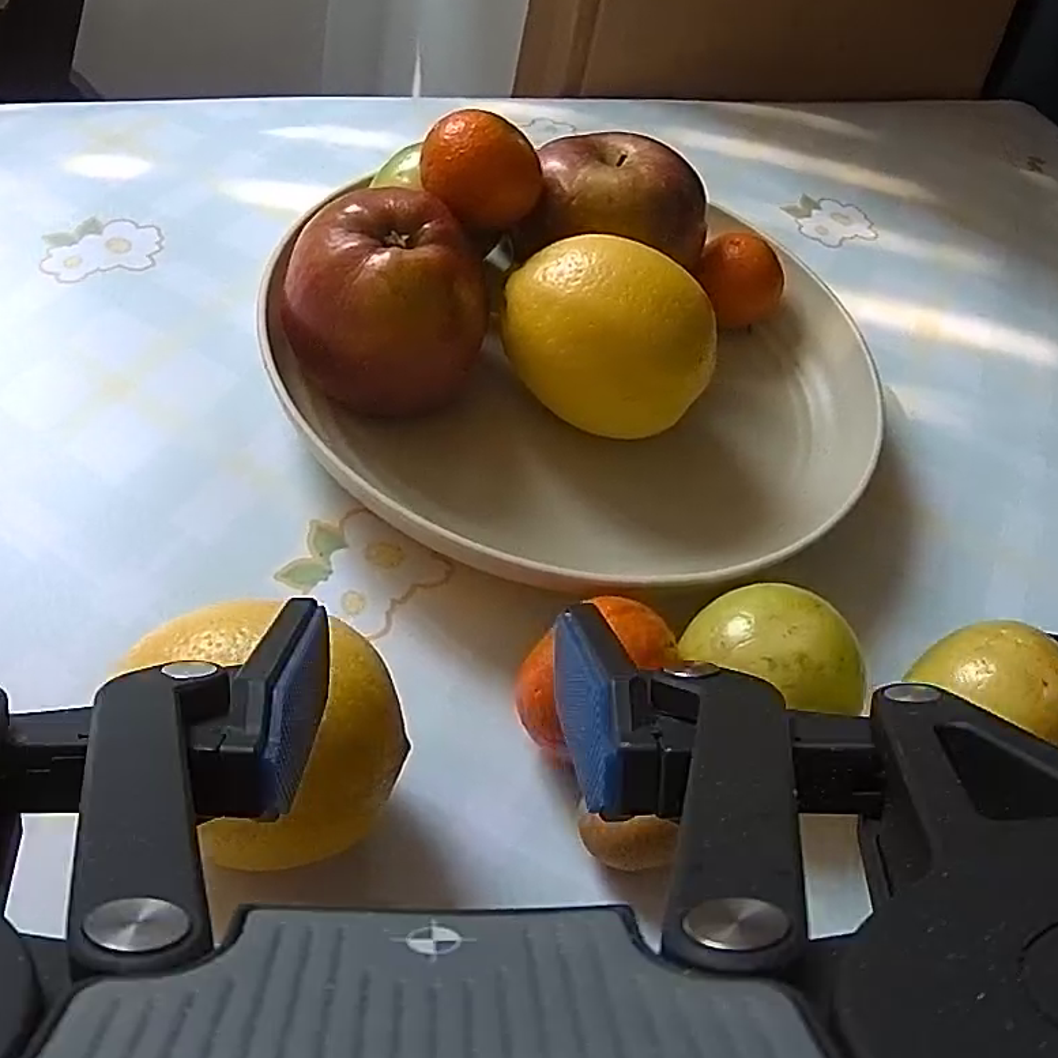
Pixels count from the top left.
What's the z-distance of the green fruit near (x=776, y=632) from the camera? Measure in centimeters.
It's 21.6 cm away.
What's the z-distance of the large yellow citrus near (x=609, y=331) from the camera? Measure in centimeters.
It's 27.0 cm away.
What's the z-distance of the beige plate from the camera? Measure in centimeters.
It's 31.0 cm away.
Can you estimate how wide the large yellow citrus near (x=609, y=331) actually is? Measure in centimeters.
Probably around 6.1 cm.
